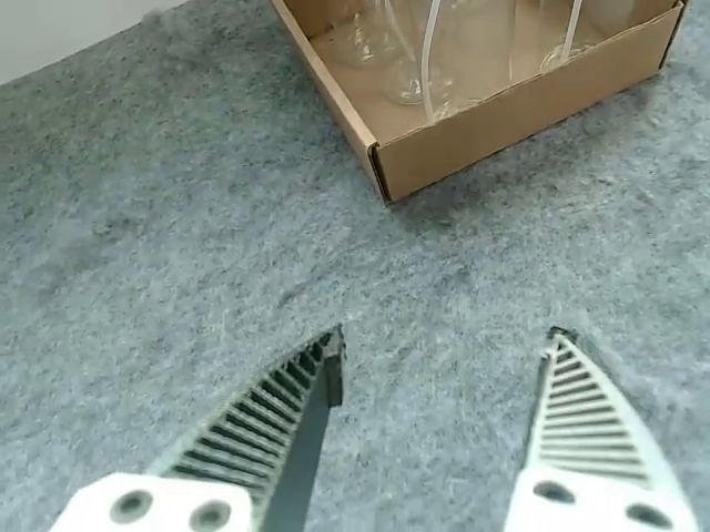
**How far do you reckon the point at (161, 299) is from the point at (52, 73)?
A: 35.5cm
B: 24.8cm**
B

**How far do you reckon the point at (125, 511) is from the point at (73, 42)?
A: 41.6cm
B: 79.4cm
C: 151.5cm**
A

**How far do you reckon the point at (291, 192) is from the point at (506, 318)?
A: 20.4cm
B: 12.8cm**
B

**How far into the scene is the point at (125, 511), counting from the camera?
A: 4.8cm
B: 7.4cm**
B

